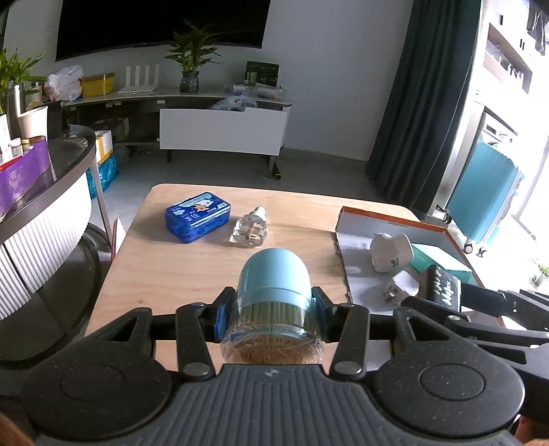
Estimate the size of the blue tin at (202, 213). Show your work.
Real size ≈ 9.2 cm
Edges: (169, 230), (226, 201)
Size in pixels = √((226 − 169)² + (230 − 201)²) = 64 px
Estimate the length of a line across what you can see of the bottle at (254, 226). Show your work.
Real size ≈ 4.4 cm
Edges: (237, 221), (267, 231)
Size in pixels = √((267 − 237)² + (231 − 221)²) = 32 px
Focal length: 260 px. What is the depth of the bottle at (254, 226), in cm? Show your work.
Distance = focal length × real size / size in pixels = 260 × 4.4 / 32 = 35.8 cm
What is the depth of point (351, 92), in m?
1.381
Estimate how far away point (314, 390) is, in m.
0.052
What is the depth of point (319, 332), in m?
0.109
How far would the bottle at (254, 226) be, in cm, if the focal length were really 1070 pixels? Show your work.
Distance = focal length × real size / size in pixels = 1070 × 4.4 / 32 = 147.1 cm
